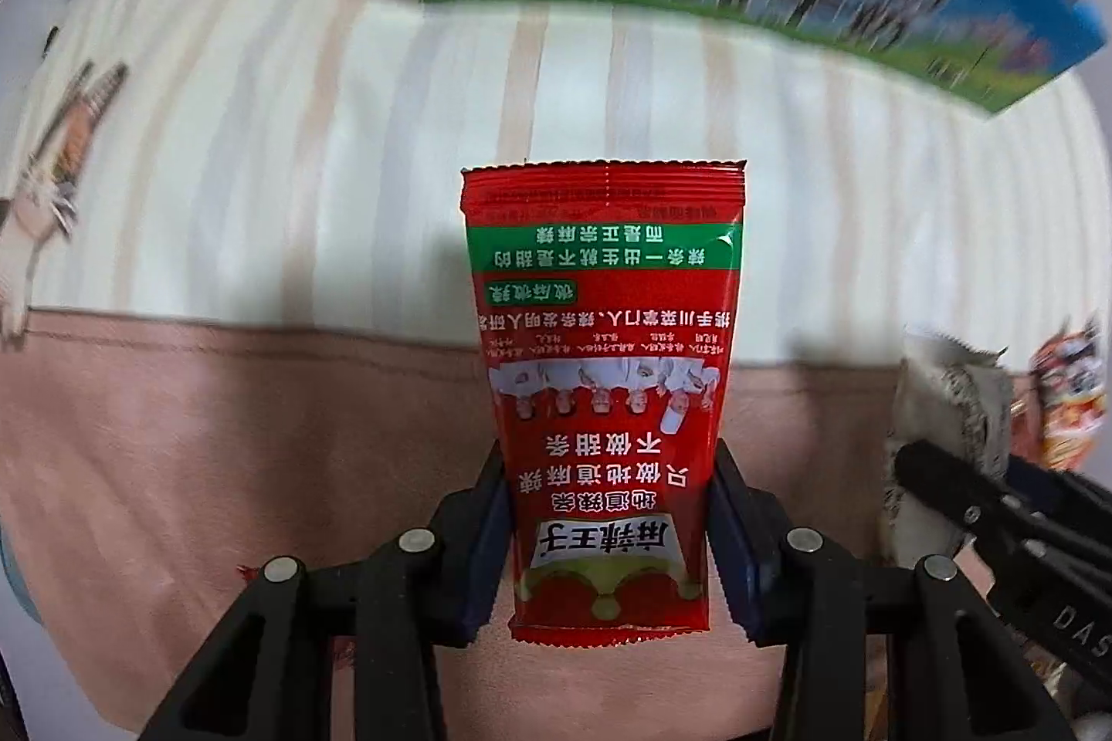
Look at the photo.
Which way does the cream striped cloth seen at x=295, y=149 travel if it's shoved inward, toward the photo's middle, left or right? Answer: Right.
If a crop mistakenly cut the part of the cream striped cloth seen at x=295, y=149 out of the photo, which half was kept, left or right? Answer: Right.
